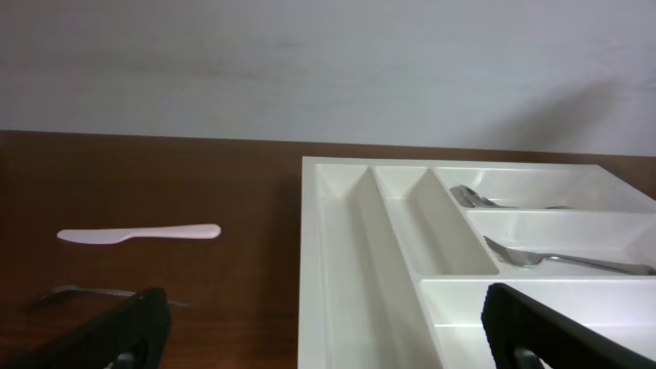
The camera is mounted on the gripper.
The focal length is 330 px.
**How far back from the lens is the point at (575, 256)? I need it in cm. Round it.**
38 centimetres.

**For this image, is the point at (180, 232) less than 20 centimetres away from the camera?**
No.

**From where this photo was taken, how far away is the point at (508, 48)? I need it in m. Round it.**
0.56 metres.

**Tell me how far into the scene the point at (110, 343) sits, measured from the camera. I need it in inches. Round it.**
3 inches.

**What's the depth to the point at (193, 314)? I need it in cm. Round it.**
28 centimetres.

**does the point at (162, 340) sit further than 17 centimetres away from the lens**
No.

